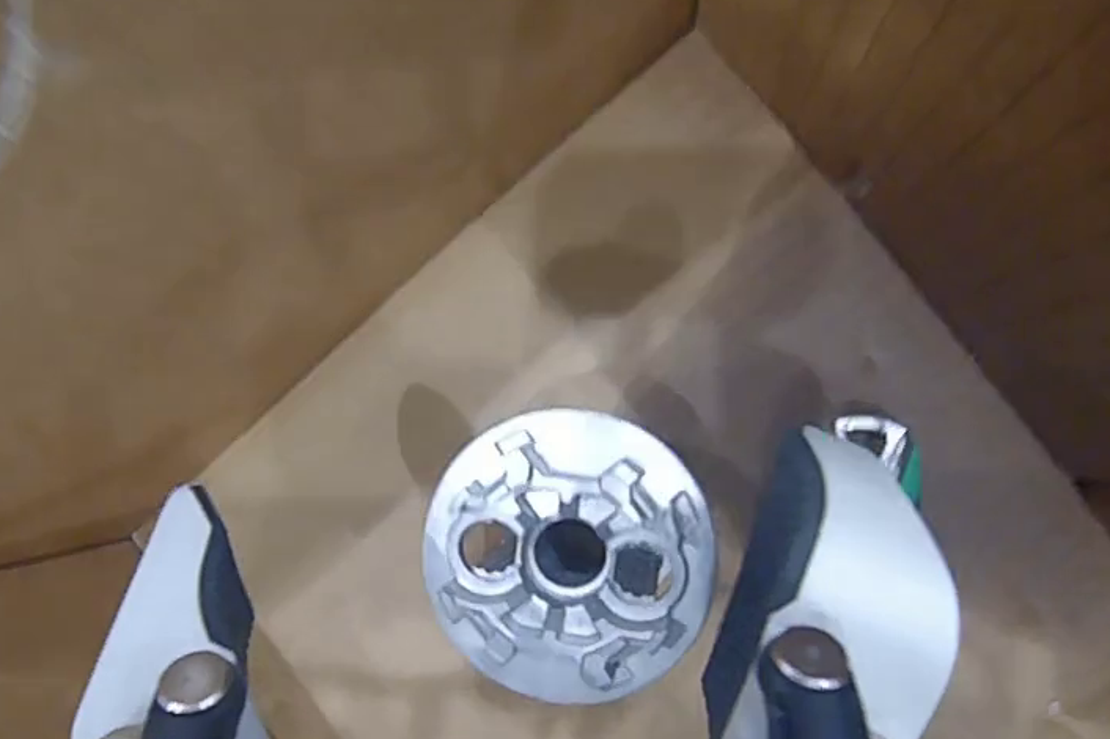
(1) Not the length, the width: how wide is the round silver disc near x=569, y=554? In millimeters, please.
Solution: 59
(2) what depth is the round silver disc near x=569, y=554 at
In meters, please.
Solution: 0.156
